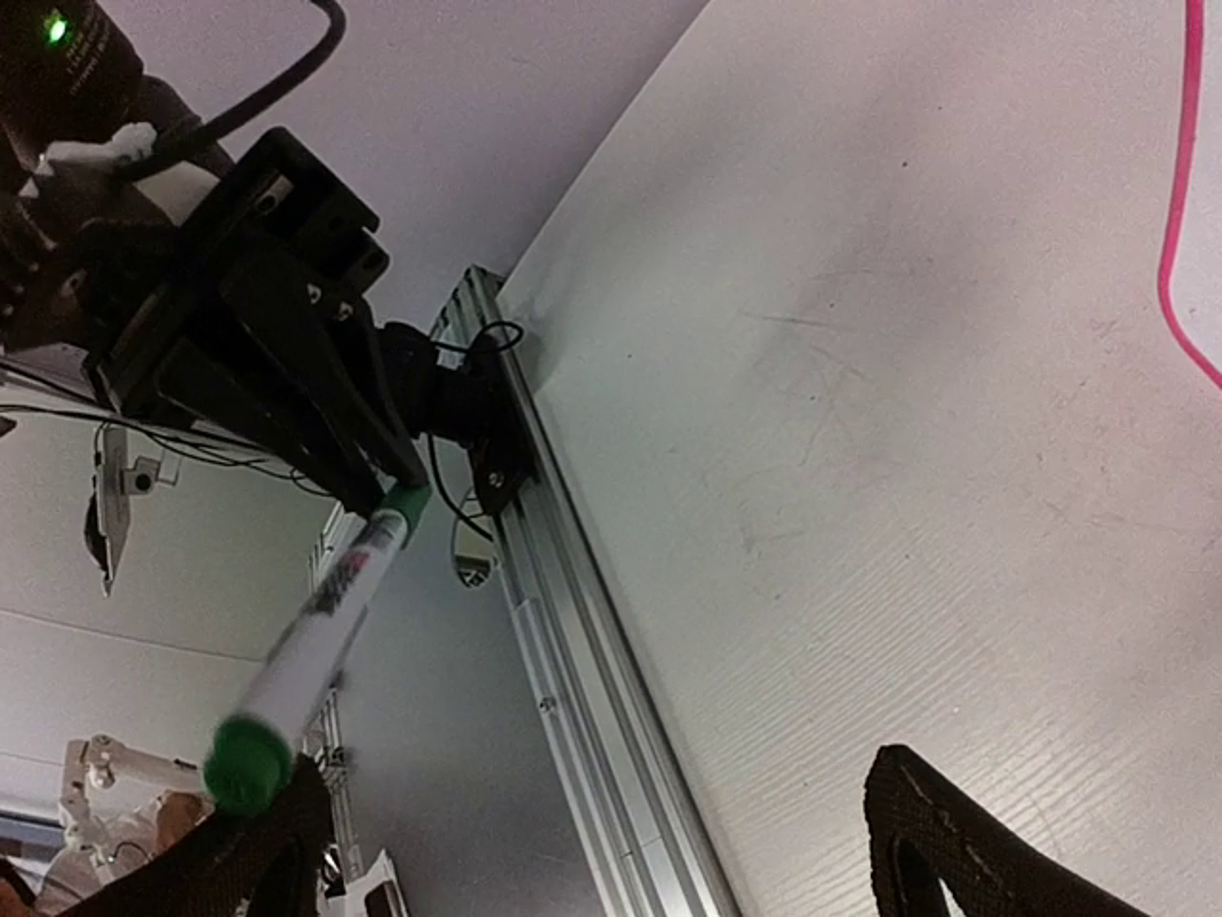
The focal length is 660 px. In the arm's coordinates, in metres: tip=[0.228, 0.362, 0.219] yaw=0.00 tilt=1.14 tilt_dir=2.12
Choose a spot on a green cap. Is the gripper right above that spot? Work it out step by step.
Green cap: pixel (249, 768)
Going straight down, the gripper lands at: (999, 723)
Gap right in the image ≈ -0.008 m
Gap up in the image ≈ 0.001 m
Image right, in the arm's axes = (cos(yaw), sin(yaw)) = (cos(0.00), sin(0.00)) = (1.000, 0.000)
Image up, in the arm's axes = (-sin(yaw), cos(yaw)) = (0.000, 1.000)
Move = gap right * image right + gap up * image up = -0.008 * (1.000, 0.000) + 0.001 * (0.000, 1.000) = (-0.008, 0.001) m
Target = tip + move = (0.228, 0.362) + (-0.008, 0.001) = (0.220, 0.363) m
Length of the move = sqrt((-0.008)^2 + 0.001^2) = 0.008 m
Lined up (within 0.02 m)? 0.008 < 0.02, so yes
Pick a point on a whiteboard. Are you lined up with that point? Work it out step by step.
Whiteboard: pixel (884, 428)
Going straight down, the gripper lands at: (999, 723)
Gap right in the image ≈ -0.033 m
Gap up in the image ≈ 0.151 m
Image right, in the arm's axes = (cos(yaw), sin(yaw)) = (cos(0.00), sin(0.00)) = (1.000, 0.000)
Image up, in the arm's axes = (-sin(yaw), cos(yaw)) = (0.000, 1.000)
Move = gap right * image right + gap up * image up = -0.033 * (1.000, 0.000) + 0.151 * (0.000, 1.000) = (-0.033, 0.151) m
Target = tip + move = (0.228, 0.362) + (-0.033, 0.151) = (0.195, 0.513) m
Length of the move = sqrt((-0.033)^2 + 0.151^2) = 0.155 m
Lined up (within 0.02 m)? 0.155 >= 0.02, so no
